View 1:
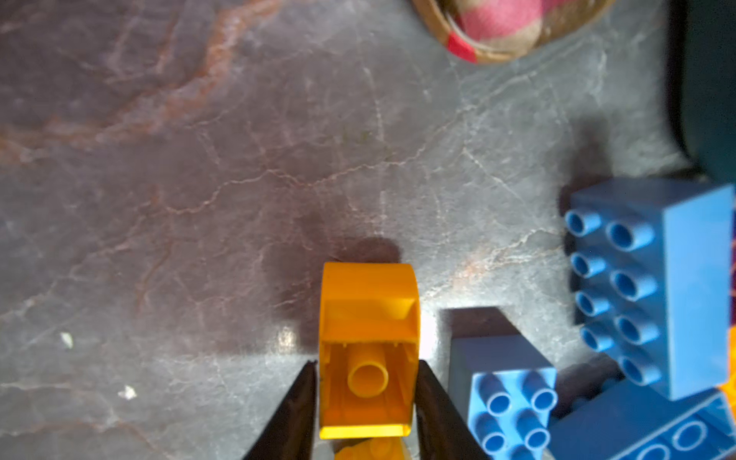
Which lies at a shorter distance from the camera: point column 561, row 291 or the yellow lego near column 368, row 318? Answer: The yellow lego near column 368, row 318
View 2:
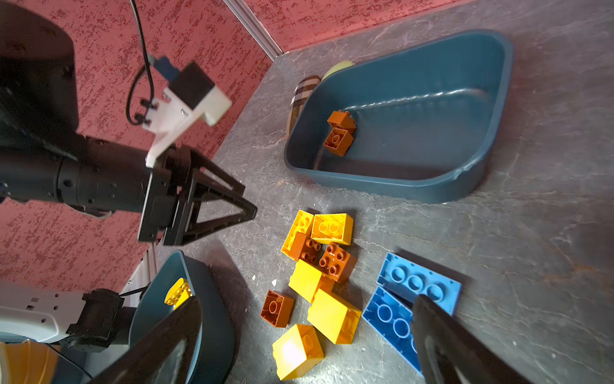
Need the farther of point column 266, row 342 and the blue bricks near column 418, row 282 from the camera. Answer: Point column 266, row 342
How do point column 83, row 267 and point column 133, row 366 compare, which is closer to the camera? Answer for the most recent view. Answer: Point column 133, row 366
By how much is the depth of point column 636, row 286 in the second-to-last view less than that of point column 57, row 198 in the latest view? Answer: 9 cm
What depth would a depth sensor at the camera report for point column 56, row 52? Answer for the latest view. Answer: 13 cm
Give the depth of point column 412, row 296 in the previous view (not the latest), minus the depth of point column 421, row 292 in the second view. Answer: -11 cm
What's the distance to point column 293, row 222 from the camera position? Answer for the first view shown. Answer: 9 cm
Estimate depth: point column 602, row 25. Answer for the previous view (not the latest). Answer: 9 cm
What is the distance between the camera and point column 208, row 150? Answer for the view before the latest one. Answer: 9 cm
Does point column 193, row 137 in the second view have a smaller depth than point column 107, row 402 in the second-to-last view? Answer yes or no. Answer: No
